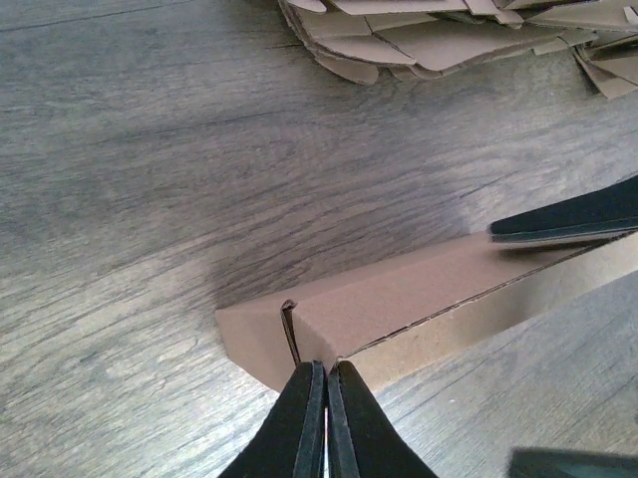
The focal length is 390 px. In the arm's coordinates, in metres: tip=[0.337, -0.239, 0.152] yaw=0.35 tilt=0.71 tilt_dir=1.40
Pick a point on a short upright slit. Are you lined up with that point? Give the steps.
Short upright slit: pixel (290, 334)
Spot straight below the gripper: (267, 358)
Error right in the image ≈ 0.000 m
Error up in the image ≈ 0.011 m
Image right, in the arm's axes = (cos(yaw), sin(yaw)) = (cos(0.35), sin(0.35)) = (0.939, 0.343)
Image up, in the arm's axes = (-sin(yaw), cos(yaw)) = (-0.343, 0.939)
Move = error right × image right + error up × image up = 0.000 × (0.939, 0.343) + 0.011 × (-0.343, 0.939) = (-0.004, 0.010) m
Target = tip + move = (0.337, -0.239) + (-0.004, 0.010) = (0.333, -0.229) m
Length of the move = √((-0.004)² + 0.010²) = 0.011 m
Lined up (within 0.02 m)? 0.011 < 0.02, so yes
